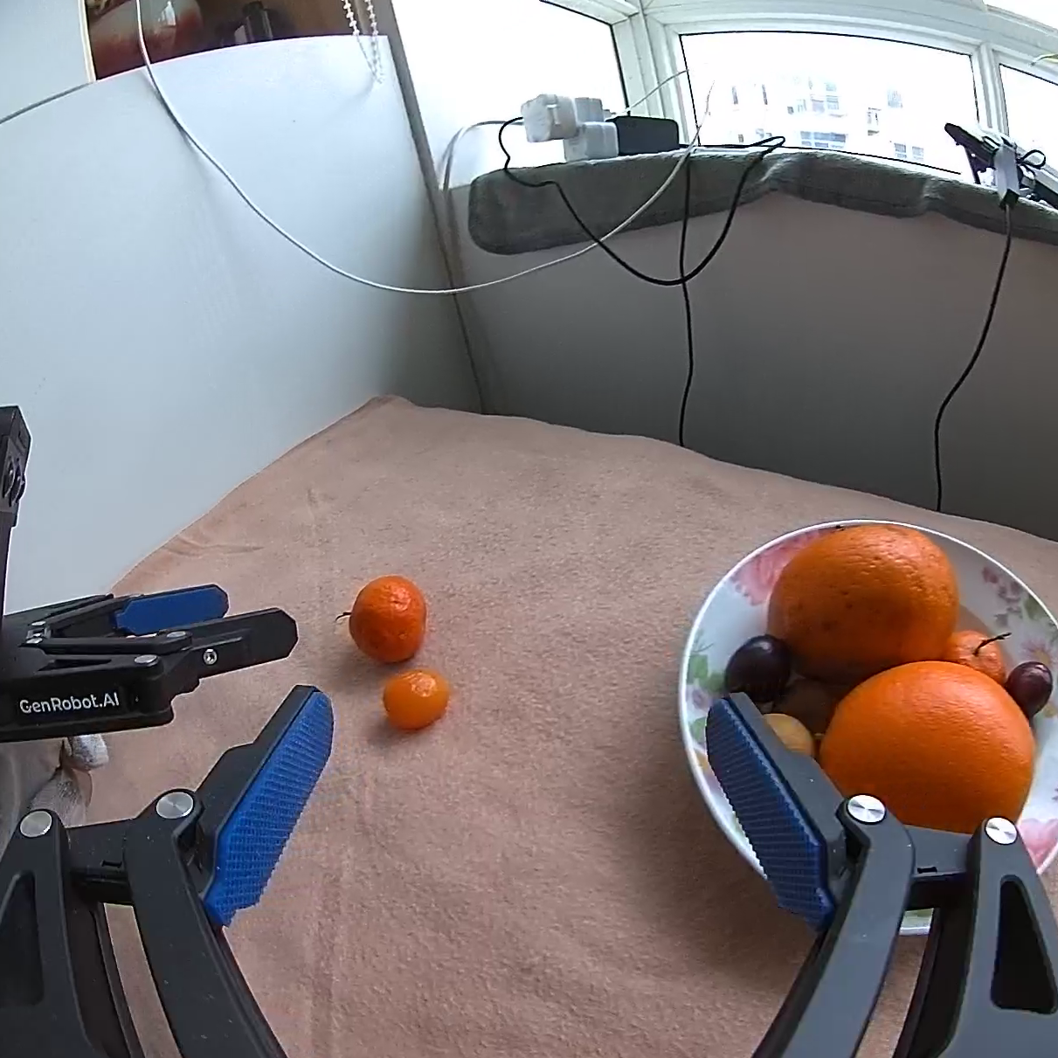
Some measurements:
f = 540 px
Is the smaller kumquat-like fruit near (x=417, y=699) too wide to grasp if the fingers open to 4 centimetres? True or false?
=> False.
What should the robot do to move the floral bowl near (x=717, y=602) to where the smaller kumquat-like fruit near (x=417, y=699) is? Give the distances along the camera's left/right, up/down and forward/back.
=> 11.9 centimetres to the left, 4.0 centimetres down, 1.1 centimetres forward.
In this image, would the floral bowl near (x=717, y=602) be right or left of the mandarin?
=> Right.
